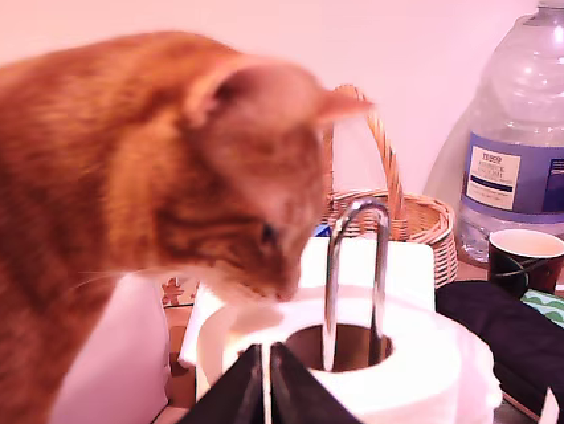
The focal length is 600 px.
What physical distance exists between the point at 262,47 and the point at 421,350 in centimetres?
56.6

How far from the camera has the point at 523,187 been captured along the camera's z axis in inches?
30.41

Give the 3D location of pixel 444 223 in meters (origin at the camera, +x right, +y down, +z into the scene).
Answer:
(0.173, 0.012, 0.653)

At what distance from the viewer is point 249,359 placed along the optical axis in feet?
0.392

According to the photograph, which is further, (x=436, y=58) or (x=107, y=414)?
(x=436, y=58)

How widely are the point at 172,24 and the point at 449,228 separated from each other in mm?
381

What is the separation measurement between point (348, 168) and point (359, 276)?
0.978 feet

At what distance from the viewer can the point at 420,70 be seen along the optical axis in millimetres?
802

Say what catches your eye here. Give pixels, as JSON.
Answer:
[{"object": "ginger cat", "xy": [12, 264]}]

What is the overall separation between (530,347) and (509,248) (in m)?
0.187

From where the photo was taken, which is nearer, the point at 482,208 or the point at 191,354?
the point at 191,354

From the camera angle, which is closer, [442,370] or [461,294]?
[442,370]

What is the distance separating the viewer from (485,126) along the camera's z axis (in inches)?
31.39

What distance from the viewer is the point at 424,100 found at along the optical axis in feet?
2.688

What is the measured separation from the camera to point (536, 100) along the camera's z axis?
750 mm

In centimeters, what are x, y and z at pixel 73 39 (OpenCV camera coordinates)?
(-23.0, -19.0, 65.6)

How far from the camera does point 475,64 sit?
2.681ft

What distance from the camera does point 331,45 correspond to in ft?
2.473
